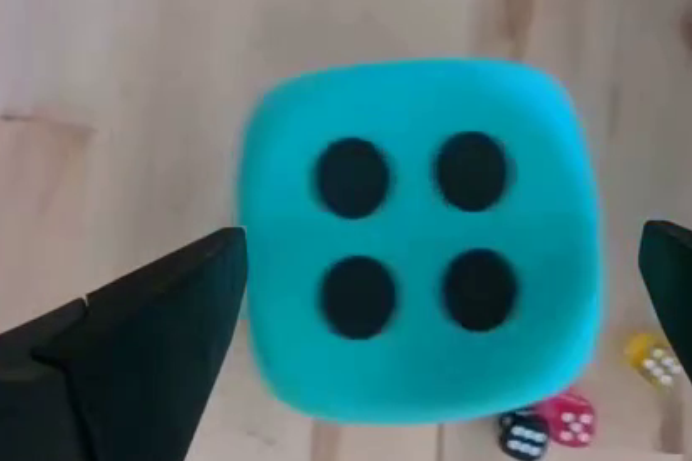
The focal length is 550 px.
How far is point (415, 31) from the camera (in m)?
0.201
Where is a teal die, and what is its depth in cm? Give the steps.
Location: (420, 201)
Edge pixels: (408, 62), (432, 421)
Apparent size = sqrt((432 - 408)**2 + (421 - 62)**2) = 360 px
Real size ~ 7.7 cm
Distance from the camera = focal length * real size / apparent size = 550 * 7.7 / 360 = 11.8 cm
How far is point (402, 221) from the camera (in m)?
0.116
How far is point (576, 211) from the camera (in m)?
0.118
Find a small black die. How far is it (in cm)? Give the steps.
Location: (526, 431)
Edge pixels: (499, 436), (548, 436)
Apparent size = 548 - 499 = 49 px
Real size ~ 1.6 cm
Distance from the camera = focal length * real size / apparent size = 550 * 1.6 / 49 = 18.0 cm
